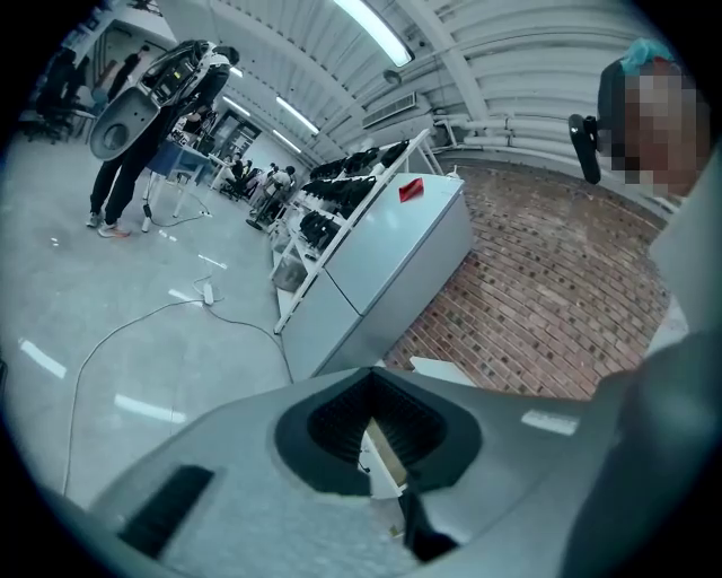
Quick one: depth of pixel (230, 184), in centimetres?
341.9
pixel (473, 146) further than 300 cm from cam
no
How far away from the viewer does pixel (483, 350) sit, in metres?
0.874
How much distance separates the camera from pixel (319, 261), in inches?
46.5
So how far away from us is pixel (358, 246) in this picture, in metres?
1.015
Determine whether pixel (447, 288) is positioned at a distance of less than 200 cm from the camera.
yes
